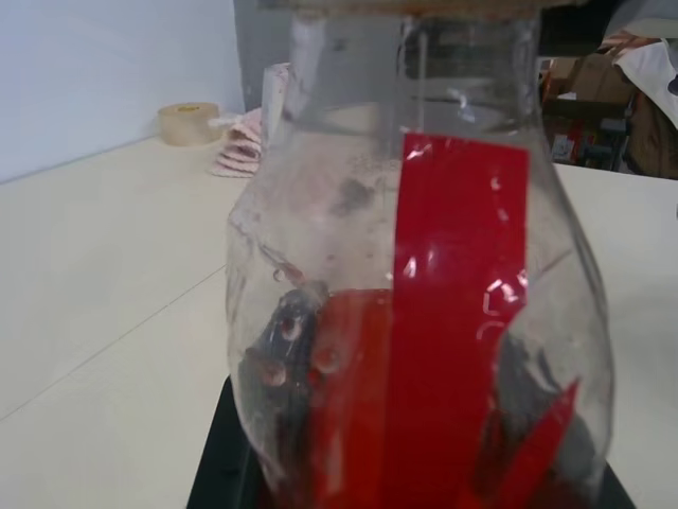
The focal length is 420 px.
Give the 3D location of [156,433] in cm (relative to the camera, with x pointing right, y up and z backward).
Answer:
(-11.1, -10.5, -24.6)

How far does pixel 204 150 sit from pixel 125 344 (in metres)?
0.487

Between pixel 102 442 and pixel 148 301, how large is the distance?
138 millimetres

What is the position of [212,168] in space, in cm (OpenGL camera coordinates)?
(-19.7, 13.8, -63.4)

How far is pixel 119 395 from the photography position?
0.887ft

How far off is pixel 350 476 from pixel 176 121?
769mm

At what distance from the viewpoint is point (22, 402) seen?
268 millimetres

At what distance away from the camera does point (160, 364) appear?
0.293m

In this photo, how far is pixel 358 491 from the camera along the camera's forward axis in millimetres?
60

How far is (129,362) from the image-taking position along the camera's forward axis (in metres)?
0.296

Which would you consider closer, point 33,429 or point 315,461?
point 315,461

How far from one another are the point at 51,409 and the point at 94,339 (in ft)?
0.213

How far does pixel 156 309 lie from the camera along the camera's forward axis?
0.348 m

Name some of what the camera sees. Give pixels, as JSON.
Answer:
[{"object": "bottle", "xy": [424, 317]}]

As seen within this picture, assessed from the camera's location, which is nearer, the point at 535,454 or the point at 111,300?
the point at 535,454

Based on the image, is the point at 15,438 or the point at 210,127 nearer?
the point at 15,438

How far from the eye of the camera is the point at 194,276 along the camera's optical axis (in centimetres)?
38.9

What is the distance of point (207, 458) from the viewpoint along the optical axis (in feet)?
0.217
